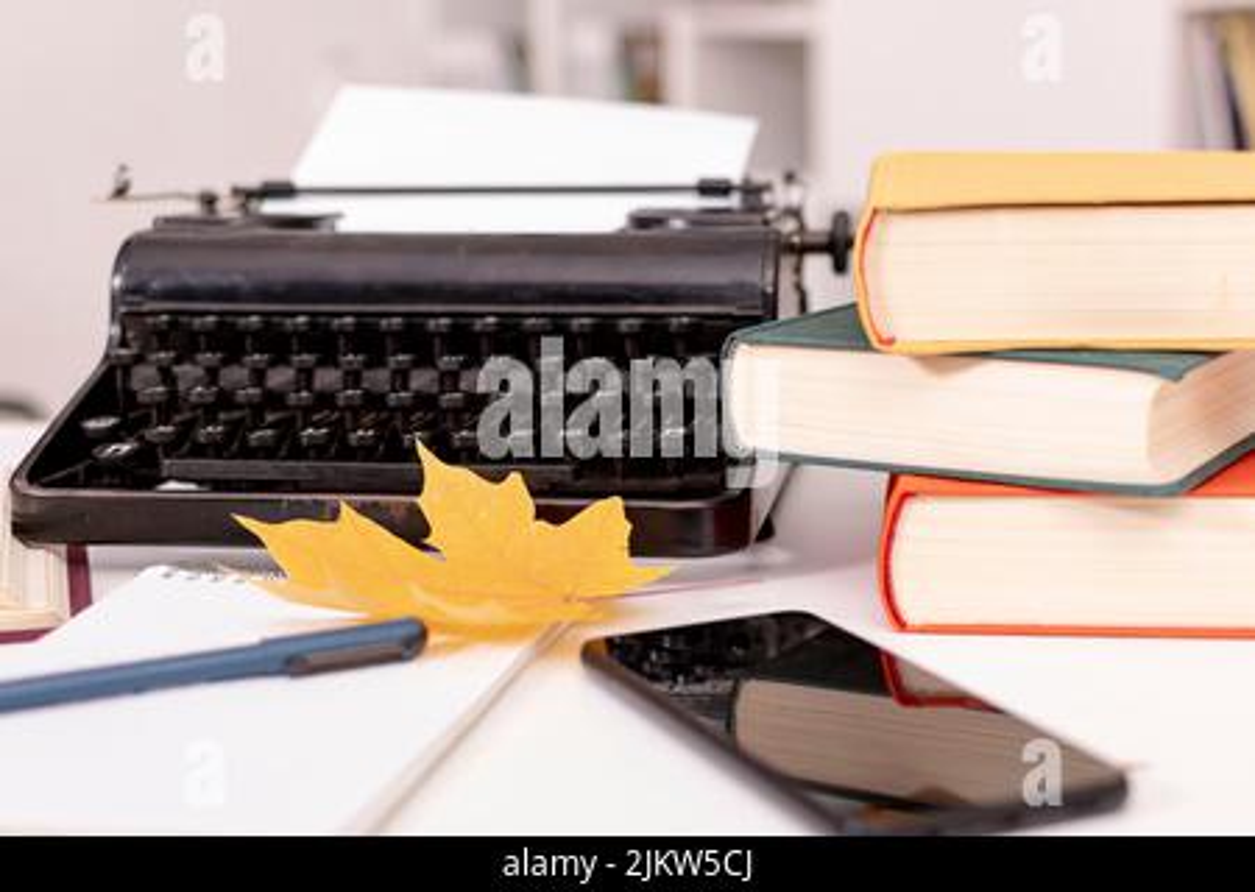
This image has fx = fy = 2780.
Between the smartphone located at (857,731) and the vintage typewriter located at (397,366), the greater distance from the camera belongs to the vintage typewriter.
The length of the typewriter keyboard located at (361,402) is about 226 millimeters.
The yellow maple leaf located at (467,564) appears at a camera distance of 870 millimeters.
